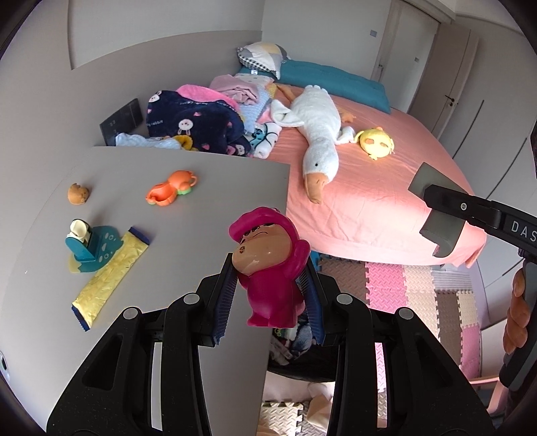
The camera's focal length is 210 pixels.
<question>Suppose the yellow wrapper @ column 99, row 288 got nudged directly away from the pink toy @ column 269, row 259. Would it move to the left or right in the image?</question>
<answer>left</answer>
<question>If the yellow wrapper were picked up and set down right beside the glossy orange plastic toy @ column 163, row 194, would it have moved mostly toward the camera or away from the camera?</question>
<answer>away from the camera</answer>
<question>Which side of the yellow wrapper do I nudge, left or right, so it ends up farther from the middle of the image?</question>
<answer>right</answer>
<question>In an unmirrored copy of the camera image, which side of the pink toy @ column 269, row 259 would the glossy orange plastic toy @ column 163, row 194 appear on: right or left?</question>
<answer>left</answer>
<question>Were both items moved onto the same ray from the camera without changing their distances, which would be the occluder, the pink toy @ column 269, row 259 or the yellow wrapper?</question>
<answer>the pink toy</answer>
